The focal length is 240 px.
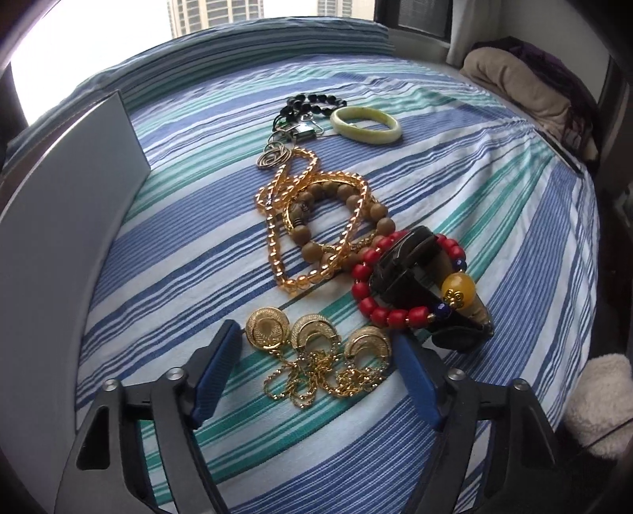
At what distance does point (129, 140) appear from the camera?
15.6cm

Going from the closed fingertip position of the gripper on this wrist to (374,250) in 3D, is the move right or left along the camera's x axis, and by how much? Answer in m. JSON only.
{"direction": "right", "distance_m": 0.032}

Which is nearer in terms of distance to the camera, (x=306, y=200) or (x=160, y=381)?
(x=160, y=381)

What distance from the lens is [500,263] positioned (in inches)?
5.64

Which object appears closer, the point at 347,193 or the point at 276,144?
the point at 347,193

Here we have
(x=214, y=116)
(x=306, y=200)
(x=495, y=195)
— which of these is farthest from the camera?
(x=214, y=116)

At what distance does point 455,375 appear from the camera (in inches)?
2.72

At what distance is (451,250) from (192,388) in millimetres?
133

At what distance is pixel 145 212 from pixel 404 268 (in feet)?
0.657

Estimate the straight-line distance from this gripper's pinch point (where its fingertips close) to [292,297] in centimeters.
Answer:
2.0

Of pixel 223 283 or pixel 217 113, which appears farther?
pixel 217 113

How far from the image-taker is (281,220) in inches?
6.21

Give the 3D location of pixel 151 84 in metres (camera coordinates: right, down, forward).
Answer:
(-0.351, -0.382, 0.331)

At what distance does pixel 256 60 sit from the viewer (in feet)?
1.418

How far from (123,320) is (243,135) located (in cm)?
21.0

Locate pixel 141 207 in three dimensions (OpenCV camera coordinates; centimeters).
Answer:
(-15.2, -4.8, 17.3)

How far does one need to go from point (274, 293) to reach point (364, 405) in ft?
0.248

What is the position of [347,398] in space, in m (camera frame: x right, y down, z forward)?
(0.016, 0.065, 0.102)

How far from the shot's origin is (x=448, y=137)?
242mm

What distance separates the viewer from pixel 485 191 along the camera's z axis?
187 millimetres

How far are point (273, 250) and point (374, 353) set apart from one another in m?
0.081

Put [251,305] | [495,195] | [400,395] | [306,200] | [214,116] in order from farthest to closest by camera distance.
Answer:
[214,116]
[495,195]
[306,200]
[251,305]
[400,395]

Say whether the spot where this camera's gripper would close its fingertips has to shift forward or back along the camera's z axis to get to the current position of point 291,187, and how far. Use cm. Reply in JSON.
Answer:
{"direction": "forward", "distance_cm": 3.0}

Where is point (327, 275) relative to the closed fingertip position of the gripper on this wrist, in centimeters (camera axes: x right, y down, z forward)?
(0.7, -2.7, 0.2)

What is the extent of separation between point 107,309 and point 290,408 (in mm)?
138

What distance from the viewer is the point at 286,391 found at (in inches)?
4.08

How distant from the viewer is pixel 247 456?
0.084 metres
